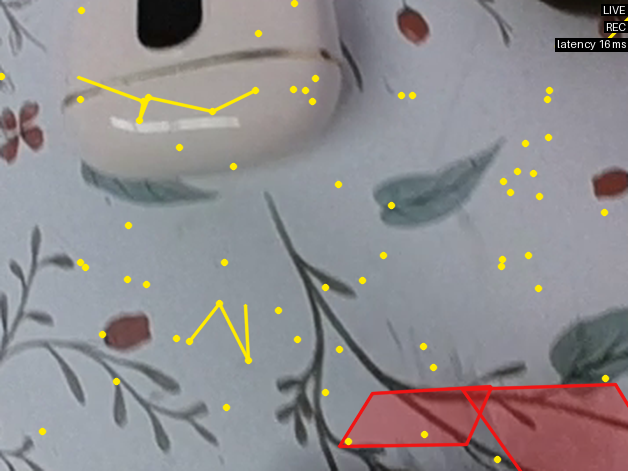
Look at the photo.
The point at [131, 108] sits 98 millimetres from the camera.
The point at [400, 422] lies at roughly 108 millimetres from the camera.
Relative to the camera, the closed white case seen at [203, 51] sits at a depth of 94 millimetres.
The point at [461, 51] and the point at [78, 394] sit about 106 millimetres from each other.
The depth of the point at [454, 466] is 105 millimetres.
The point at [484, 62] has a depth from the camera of 110 millimetres.
